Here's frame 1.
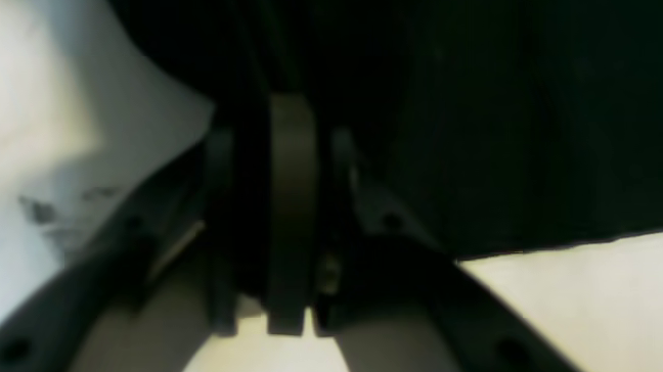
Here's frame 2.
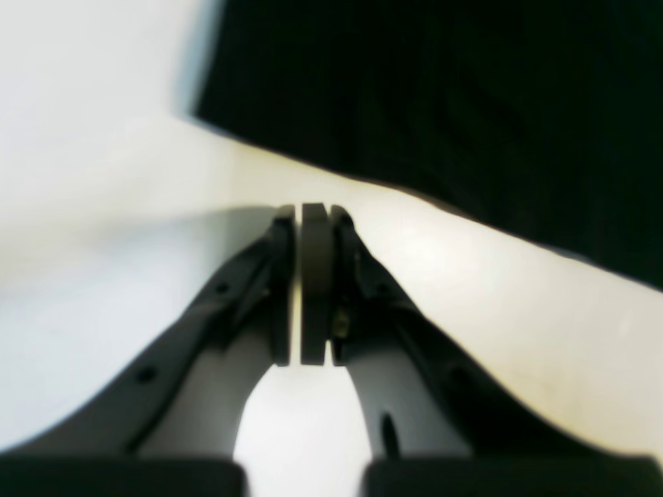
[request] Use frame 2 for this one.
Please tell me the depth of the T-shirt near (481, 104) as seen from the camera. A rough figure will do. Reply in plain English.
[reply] 150 mm.
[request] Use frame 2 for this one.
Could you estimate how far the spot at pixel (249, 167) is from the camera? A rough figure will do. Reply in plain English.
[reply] Looks like 114 mm.
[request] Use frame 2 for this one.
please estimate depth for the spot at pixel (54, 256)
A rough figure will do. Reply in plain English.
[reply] Maybe 94 mm.
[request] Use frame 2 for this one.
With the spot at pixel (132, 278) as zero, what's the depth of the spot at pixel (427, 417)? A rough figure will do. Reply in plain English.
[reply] Close to -38 mm.
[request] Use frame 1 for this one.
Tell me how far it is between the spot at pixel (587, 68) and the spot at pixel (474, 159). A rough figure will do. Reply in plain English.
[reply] Looks like 41 mm.
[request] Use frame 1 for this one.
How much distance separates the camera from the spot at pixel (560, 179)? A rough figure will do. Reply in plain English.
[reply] 155 mm, roughly.
